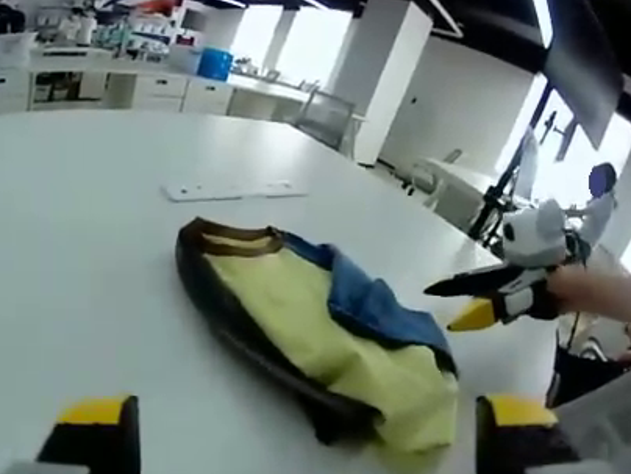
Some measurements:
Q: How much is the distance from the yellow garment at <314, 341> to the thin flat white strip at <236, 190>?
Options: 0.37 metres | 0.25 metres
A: 0.37 metres
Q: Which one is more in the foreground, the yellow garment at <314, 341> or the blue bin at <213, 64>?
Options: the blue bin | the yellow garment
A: the yellow garment
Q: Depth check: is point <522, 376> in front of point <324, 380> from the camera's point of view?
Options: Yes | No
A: No
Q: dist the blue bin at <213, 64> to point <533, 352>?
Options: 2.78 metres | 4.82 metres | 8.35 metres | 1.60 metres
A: 2.78 metres
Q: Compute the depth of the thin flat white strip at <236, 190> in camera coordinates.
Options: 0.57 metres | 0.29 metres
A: 0.57 metres
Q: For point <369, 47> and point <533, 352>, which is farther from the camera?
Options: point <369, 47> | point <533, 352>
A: point <369, 47>
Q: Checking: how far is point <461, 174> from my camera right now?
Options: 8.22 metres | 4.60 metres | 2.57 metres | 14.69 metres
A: 2.57 metres
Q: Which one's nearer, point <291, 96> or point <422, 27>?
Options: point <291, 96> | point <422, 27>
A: point <291, 96>
